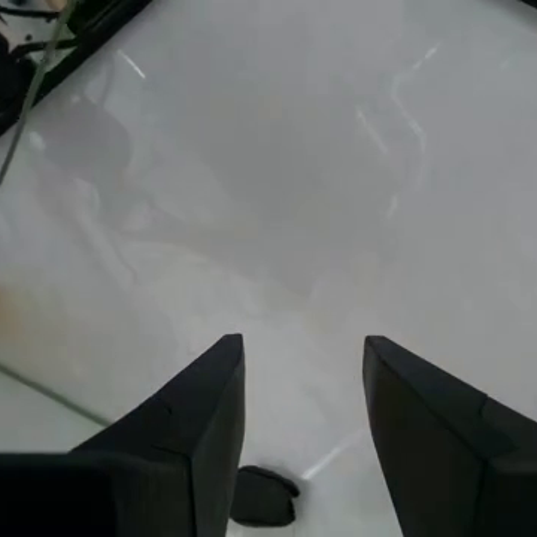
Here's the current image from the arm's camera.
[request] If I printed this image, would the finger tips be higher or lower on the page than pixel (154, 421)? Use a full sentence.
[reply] In the image, the finger tips appear higher than pixel (154, 421).
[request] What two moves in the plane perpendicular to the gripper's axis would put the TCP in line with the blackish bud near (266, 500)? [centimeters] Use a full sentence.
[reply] It's 0.9 cm left and 17.4 cm down in the gripper's frame.
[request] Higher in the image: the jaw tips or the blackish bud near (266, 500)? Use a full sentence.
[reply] The jaw tips are higher in the image.
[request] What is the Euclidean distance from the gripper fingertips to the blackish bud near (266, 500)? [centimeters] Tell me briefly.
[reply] The blackish bud near (266, 500) is 21.4 cm away.
